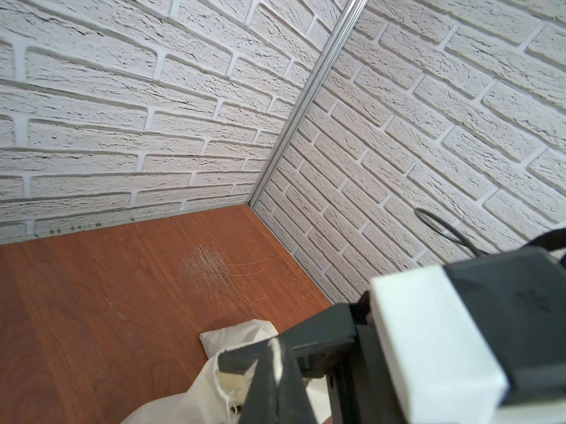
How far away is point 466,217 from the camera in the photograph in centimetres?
54.2

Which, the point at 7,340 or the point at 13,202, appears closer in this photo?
the point at 7,340

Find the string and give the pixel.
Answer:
(277, 354)

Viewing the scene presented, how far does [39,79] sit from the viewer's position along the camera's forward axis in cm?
31.5

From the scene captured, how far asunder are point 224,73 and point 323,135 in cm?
32.7

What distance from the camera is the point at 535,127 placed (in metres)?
0.464

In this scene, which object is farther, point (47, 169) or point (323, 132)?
point (323, 132)

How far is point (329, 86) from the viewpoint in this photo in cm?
68.3

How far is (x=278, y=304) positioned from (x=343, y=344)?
49.7cm

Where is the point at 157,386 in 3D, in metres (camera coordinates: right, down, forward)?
(-0.194, 0.254, 0.357)

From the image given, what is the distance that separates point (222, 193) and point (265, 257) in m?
0.239

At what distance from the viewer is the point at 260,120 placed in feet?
2.177

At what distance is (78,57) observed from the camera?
0.329 m

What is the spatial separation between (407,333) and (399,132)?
0.624 metres

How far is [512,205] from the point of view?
0.496 m

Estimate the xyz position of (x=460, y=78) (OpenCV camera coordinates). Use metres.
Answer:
(0.373, -0.262, 0.517)

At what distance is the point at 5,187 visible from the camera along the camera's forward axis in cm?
36.1

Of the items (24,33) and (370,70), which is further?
(370,70)
